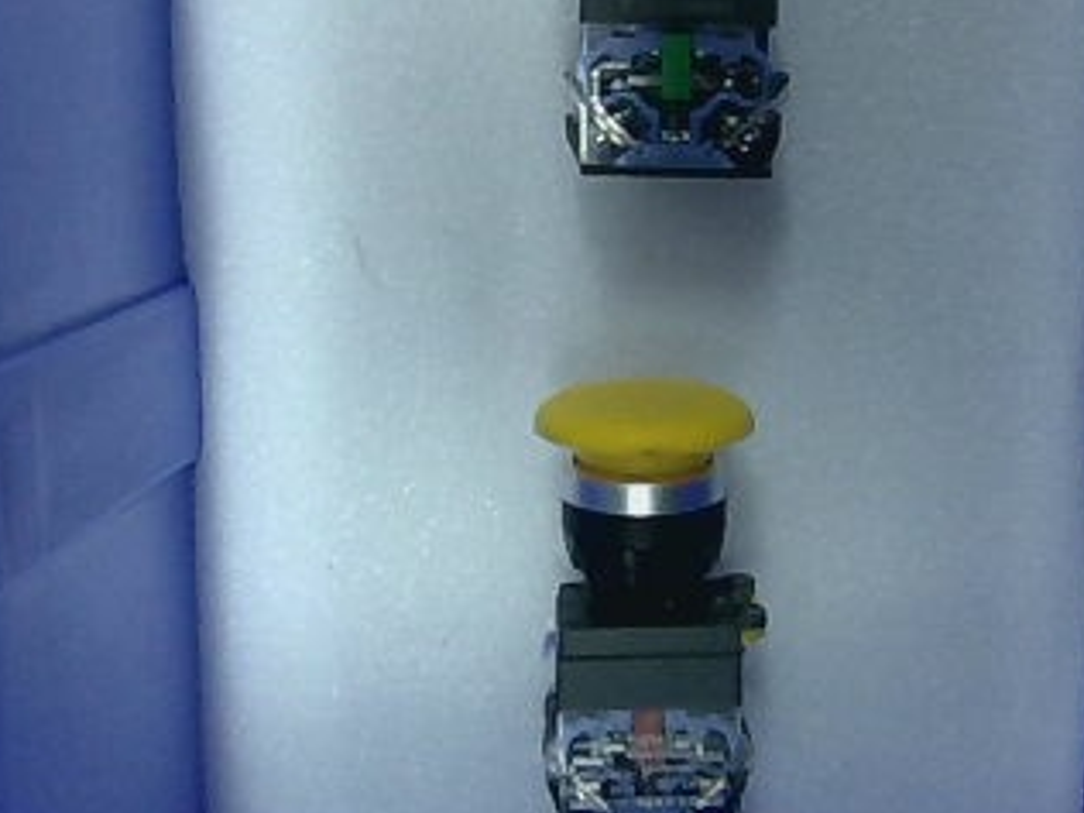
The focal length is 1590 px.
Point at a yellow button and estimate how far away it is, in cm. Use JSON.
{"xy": [636, 427], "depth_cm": 29.3}
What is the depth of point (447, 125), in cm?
30.4
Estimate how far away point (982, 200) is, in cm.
30.6
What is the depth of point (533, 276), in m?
0.309
